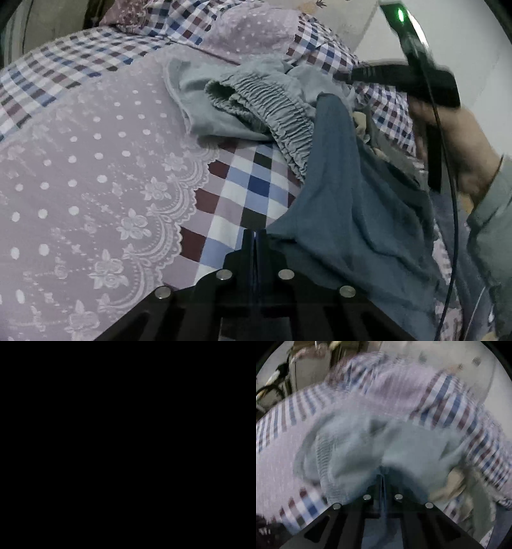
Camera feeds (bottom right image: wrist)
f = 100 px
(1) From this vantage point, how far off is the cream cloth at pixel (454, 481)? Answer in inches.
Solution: 6.0 in, roughly.
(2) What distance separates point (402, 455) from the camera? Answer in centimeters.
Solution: I'd say 16.0 cm.
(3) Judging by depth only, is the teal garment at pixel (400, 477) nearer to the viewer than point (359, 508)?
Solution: no
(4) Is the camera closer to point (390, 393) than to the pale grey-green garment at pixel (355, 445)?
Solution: no
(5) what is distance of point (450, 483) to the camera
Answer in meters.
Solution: Depth: 0.155 m.
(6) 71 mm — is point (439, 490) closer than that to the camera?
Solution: no
